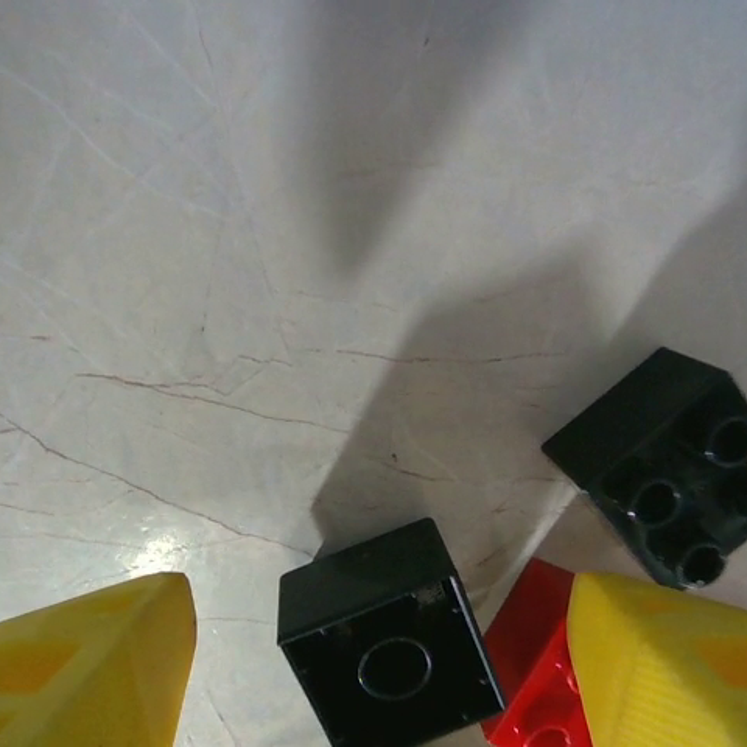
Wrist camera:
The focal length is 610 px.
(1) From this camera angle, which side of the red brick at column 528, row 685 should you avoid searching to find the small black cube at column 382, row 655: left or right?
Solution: right
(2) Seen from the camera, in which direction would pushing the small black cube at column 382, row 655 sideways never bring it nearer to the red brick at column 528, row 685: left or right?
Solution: left
